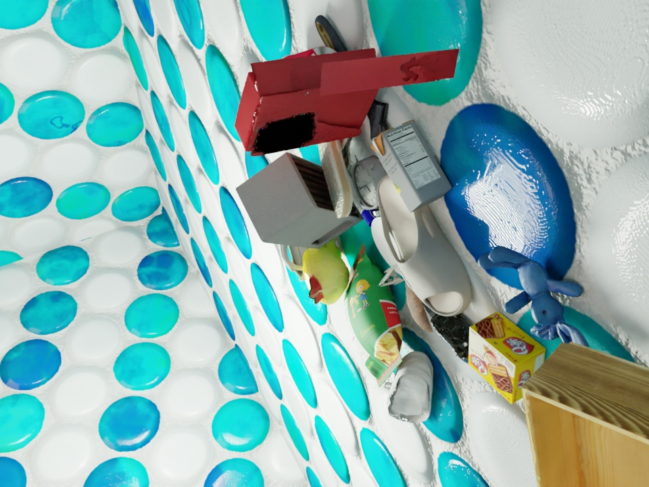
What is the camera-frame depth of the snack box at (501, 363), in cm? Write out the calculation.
Edge pixels: (470, 326), (528, 379)
Physical size across the line of sight: about 11.8 cm
Apparent size = sqrt((528 - 470)^2 + (379 - 326)^2) = 79 px
Focal length: about 620 px
Depth = focal length * physical size / apparent size = 620 * 11.8 / 79 = 92.6 cm
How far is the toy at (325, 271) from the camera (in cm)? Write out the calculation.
Edge pixels: (313, 248), (331, 304)
Physical size across the line of sight: about 12.8 cm
Apparent size = sqrt((331 - 313)^2 + (304 - 248)^2) = 59 px
Depth = focal length * physical size / apparent size = 620 * 12.8 / 59 = 134.5 cm
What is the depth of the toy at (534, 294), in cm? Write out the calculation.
Edge pixels: (480, 256), (588, 345)
Physical size across the line of sight: about 18.3 cm
Apparent size = sqrt((588 - 480)^2 + (345 - 256)^2) = 140 px
Depth = focal length * physical size / apparent size = 620 * 18.3 / 140 = 81.0 cm
